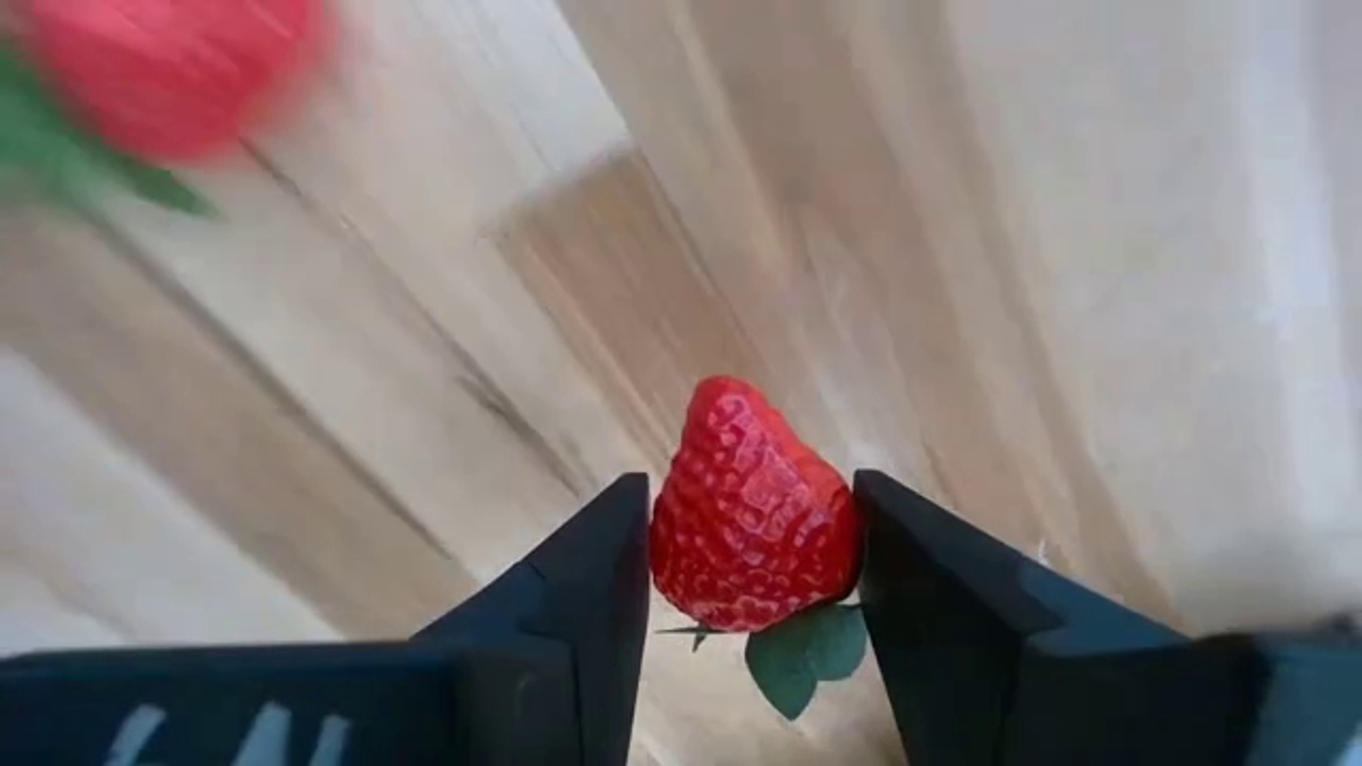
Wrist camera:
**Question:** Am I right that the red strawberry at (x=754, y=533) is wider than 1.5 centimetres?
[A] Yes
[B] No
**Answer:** A

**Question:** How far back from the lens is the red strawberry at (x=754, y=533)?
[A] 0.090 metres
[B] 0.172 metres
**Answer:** A

